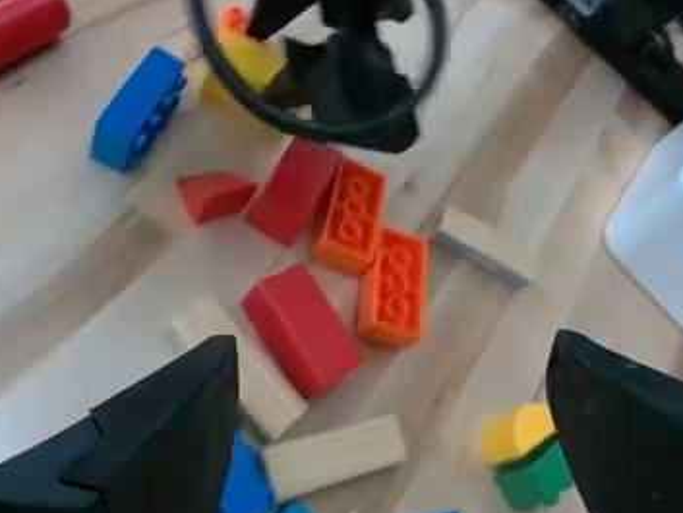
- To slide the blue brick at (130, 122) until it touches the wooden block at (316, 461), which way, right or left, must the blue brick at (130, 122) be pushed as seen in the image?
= right
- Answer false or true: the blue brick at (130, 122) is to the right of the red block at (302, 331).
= false
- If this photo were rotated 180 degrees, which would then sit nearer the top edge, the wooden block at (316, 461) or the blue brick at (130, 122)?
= the wooden block
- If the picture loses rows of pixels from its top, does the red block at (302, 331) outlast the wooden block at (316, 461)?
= no
